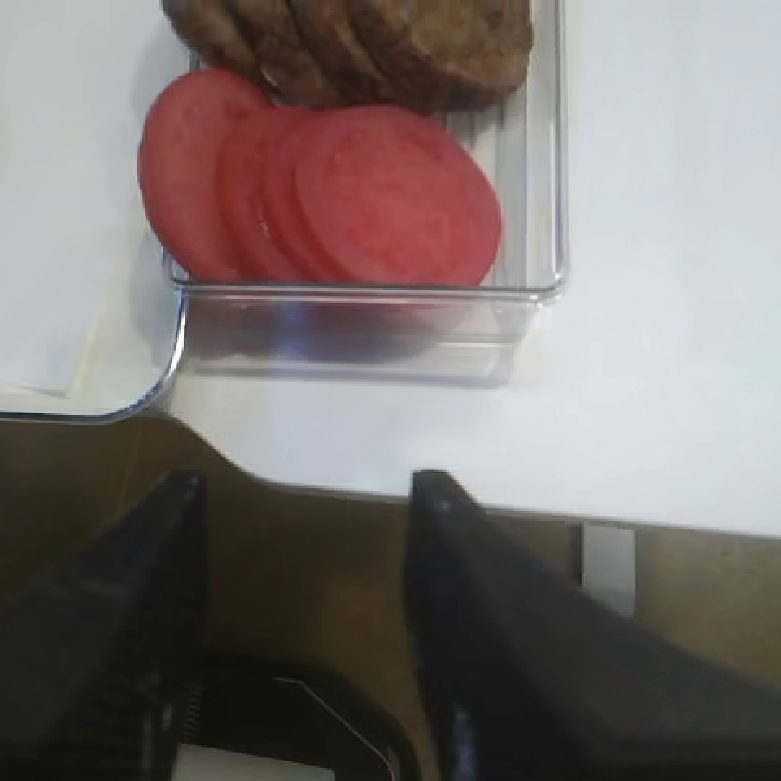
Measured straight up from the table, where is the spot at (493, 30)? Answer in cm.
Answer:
Approximately 2.9 cm.
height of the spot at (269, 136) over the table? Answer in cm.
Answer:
Approximately 4.4 cm.
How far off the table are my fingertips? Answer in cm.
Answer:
Approximately 16.5 cm.
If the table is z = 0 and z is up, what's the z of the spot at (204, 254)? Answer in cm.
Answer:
Approximately 5.1 cm.
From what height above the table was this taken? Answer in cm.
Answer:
Approximately 28.8 cm.
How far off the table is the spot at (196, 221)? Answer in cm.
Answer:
Approximately 5.5 cm.
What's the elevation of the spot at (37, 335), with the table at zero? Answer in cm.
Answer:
Approximately 0.0 cm.
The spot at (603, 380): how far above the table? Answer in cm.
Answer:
Approximately 0.0 cm.
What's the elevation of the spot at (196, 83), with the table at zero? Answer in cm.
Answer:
Approximately 6.0 cm.
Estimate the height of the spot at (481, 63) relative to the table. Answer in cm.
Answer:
Approximately 3.1 cm.
